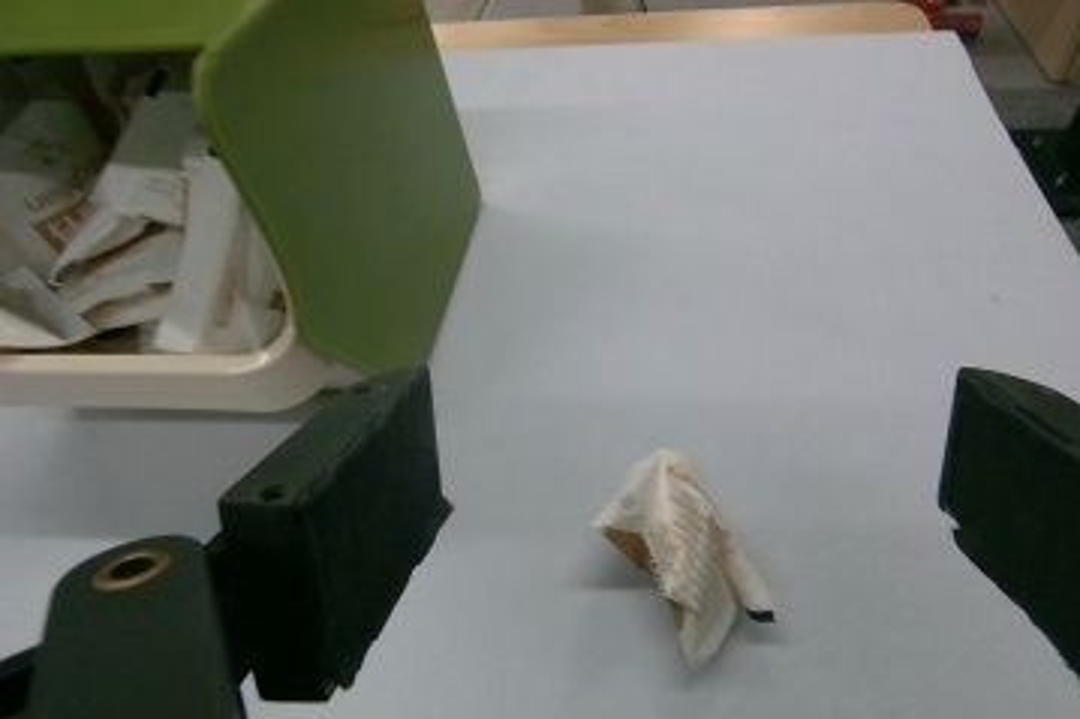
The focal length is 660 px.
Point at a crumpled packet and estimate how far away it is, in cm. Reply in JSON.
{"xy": [684, 552], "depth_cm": 17.2}
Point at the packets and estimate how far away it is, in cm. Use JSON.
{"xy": [130, 227], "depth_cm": 20.9}
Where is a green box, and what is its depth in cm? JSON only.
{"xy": [338, 166], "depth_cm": 18.7}
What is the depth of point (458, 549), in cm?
19.9
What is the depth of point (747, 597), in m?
0.171
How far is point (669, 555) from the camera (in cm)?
17.3
